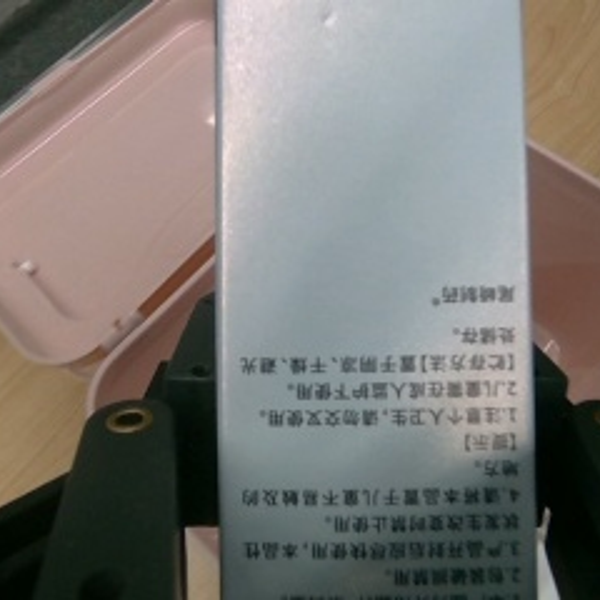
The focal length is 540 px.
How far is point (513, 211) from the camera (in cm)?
7.1
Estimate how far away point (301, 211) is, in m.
0.072
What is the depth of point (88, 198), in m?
0.298
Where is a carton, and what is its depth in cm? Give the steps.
Pixel: (371, 251)
Opposite edges: (218, 300), (528, 300)
Span in pixels = 528 − 218 = 310 px
True span ≈ 4.1 cm
Distance from the camera = focal length × true span ÷ span in pixels = 540 × 4.1 ÷ 310 = 7.1 cm
